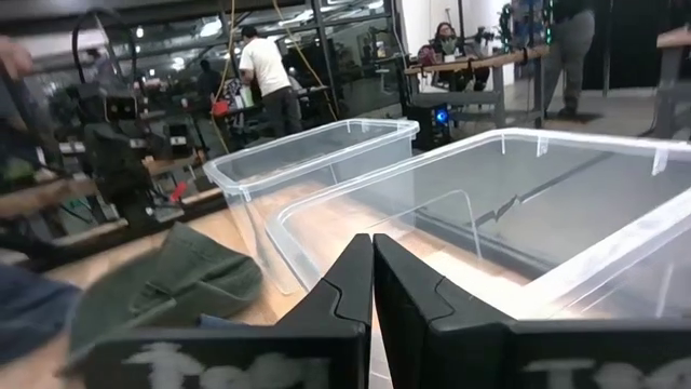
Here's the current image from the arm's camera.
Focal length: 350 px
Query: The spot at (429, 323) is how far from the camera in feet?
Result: around 0.2 feet
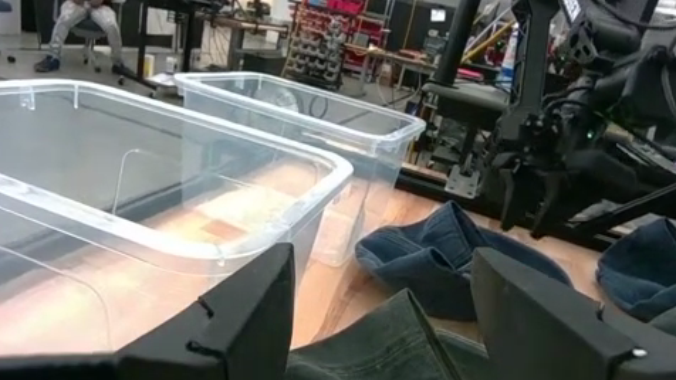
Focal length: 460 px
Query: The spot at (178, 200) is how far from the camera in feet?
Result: around 1.4 feet
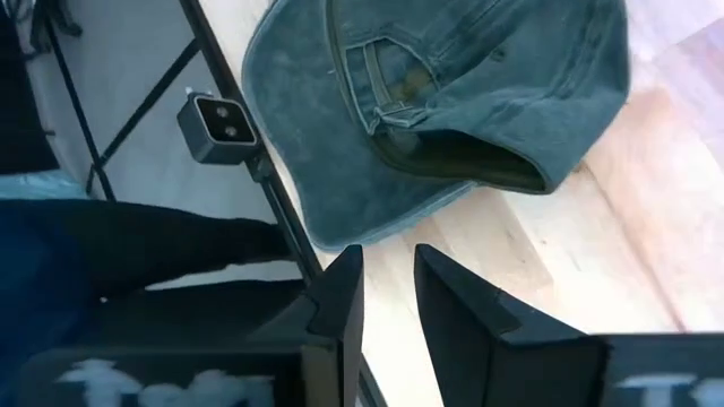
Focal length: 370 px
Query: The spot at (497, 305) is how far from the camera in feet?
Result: around 0.2 feet
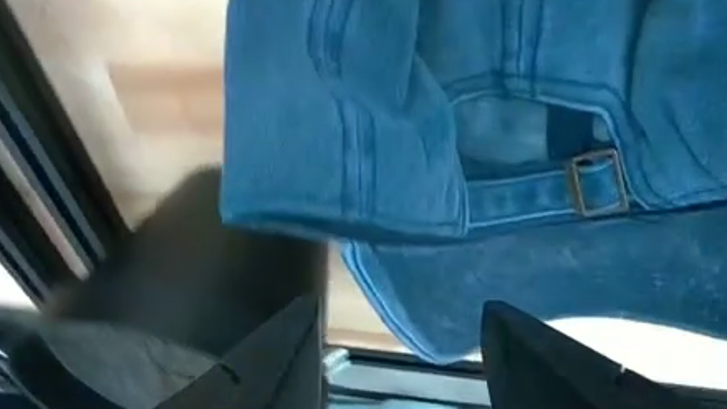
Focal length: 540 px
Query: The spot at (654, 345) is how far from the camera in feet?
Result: around 0.9 feet
